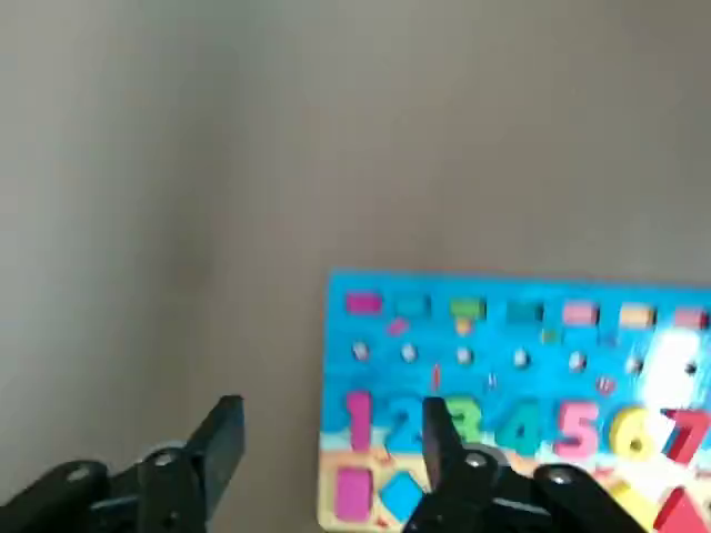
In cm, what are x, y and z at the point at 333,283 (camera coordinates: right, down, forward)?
(-1.6, 0.7, 28.7)

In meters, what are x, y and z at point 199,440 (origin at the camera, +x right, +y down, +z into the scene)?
(-0.042, 0.045, 0.115)

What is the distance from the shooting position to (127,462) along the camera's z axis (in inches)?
11.58

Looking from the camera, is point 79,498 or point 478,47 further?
point 478,47

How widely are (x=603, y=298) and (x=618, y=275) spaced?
1.8cm

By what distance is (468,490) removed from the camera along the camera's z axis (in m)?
0.090

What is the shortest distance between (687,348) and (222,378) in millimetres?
311

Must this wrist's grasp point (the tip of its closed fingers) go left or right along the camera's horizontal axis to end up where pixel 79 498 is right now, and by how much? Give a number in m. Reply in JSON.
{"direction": "left", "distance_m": 0.053}

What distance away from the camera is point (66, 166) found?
29.3cm

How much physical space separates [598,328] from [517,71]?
7.06 inches

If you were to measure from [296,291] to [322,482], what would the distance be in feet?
0.428

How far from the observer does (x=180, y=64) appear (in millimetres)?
289

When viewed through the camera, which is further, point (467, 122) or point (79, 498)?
point (467, 122)

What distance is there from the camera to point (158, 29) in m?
0.289

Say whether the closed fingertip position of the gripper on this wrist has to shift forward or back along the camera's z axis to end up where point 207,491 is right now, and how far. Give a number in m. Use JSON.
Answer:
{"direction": "back", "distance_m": 0.040}

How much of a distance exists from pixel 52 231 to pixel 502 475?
1.051 feet

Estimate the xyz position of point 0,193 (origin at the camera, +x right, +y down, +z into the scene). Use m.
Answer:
(-0.245, -0.054, 0.294)

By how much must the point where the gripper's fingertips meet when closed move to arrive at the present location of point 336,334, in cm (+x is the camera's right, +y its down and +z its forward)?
(-0.6, -0.9, 13.1)

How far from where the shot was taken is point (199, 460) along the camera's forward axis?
0.112 meters

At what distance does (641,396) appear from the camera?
285 mm

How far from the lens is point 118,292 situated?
0.292 m

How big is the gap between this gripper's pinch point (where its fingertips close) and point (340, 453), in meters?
0.151

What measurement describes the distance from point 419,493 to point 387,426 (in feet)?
0.162

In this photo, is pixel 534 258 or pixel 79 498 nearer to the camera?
pixel 79 498

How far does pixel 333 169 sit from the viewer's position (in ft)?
0.946
